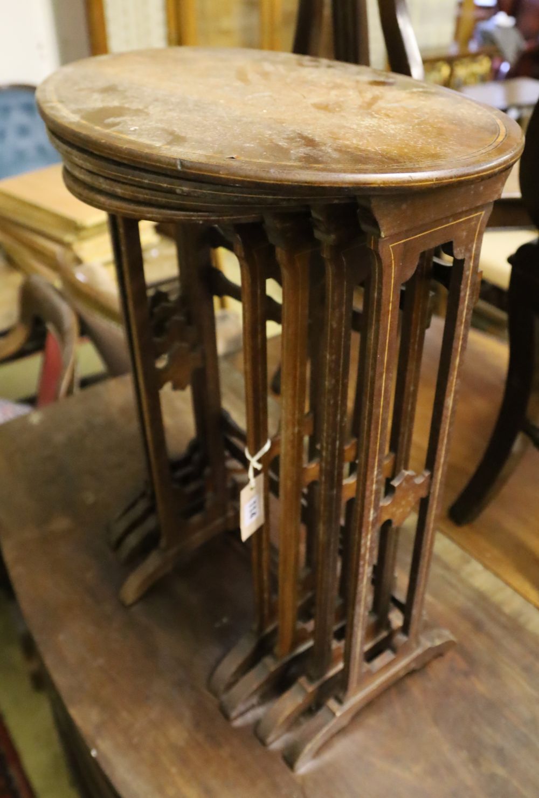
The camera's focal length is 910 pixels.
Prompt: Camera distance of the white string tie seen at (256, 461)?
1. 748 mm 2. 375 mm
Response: 1.

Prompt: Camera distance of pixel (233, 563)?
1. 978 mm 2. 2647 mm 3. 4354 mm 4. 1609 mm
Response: 1.

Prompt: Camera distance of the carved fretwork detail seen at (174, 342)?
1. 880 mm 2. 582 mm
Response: 1.

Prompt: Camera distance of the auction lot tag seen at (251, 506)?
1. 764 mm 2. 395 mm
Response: 1.

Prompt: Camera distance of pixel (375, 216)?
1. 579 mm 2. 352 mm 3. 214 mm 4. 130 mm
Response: 1.

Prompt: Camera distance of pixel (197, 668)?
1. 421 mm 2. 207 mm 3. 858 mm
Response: 3.

